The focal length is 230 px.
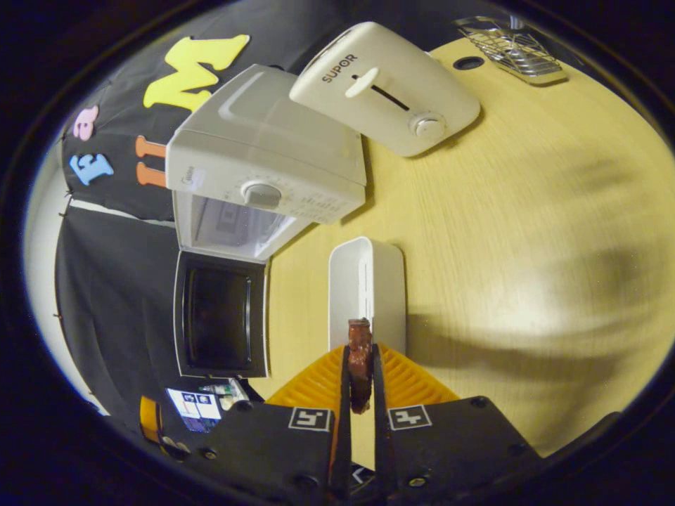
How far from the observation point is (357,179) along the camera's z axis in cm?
26.6

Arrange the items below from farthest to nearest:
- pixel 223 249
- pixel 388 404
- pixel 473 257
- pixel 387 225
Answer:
pixel 223 249 → pixel 387 225 → pixel 473 257 → pixel 388 404

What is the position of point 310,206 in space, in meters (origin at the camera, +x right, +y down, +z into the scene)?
(-0.033, -0.063, 0.265)

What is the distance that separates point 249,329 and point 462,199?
0.521 m

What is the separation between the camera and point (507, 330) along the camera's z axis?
0.128 m

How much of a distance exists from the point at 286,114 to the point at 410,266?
258 mm

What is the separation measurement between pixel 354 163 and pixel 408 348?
0.845 feet

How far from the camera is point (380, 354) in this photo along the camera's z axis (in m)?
0.121

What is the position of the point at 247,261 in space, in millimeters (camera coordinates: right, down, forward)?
(-227, 22, 539)

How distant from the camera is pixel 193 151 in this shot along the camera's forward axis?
155 mm

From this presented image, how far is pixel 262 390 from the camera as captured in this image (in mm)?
526

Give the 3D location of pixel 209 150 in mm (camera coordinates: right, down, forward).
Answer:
(-120, -108, 164)

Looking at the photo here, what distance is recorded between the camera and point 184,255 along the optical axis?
1.473 ft

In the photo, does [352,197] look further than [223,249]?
No

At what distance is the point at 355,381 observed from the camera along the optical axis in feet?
0.349

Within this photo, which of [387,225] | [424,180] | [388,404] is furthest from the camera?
[387,225]

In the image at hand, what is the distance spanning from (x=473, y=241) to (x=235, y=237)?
1.707ft

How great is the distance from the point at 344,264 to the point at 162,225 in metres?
1.269

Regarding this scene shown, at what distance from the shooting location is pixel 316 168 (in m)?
0.232

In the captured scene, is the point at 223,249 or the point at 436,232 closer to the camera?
the point at 436,232

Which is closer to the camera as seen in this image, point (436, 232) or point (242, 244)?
point (436, 232)

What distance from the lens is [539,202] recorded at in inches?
4.90

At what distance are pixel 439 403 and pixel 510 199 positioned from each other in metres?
0.183
